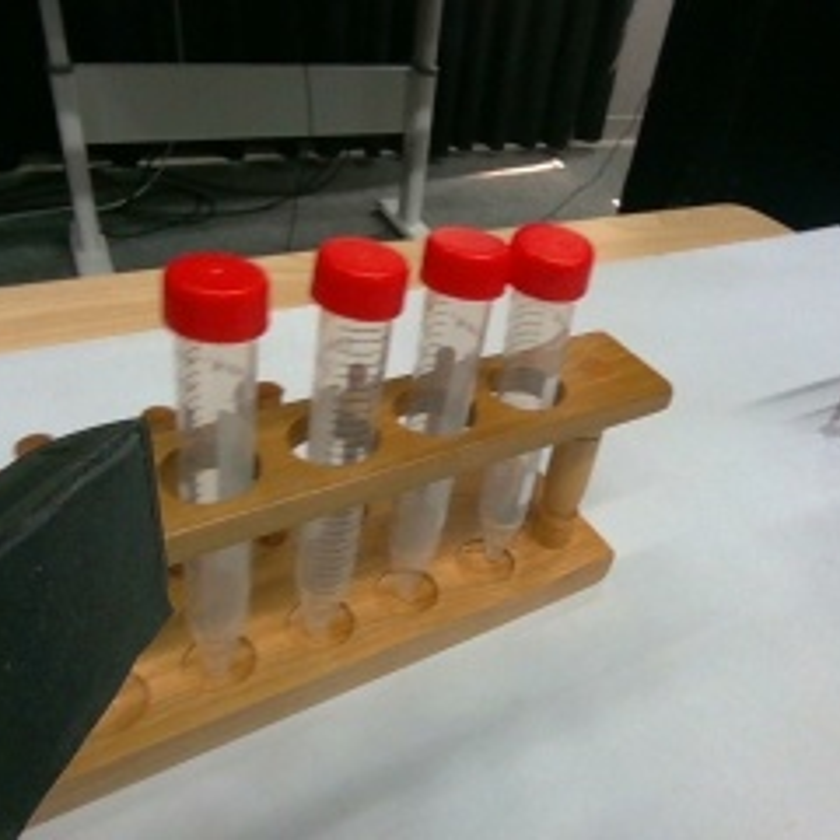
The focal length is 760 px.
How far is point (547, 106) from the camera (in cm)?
245.7
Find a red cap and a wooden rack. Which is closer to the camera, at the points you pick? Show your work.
Red cap: pixel (218, 309), depth: about 14.5 cm
Wooden rack: pixel (180, 708), depth: about 20.2 cm
Depths: 14.5 < 20.2
Closer to the camera: red cap
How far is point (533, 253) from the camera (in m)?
0.179
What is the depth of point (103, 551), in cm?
7.4
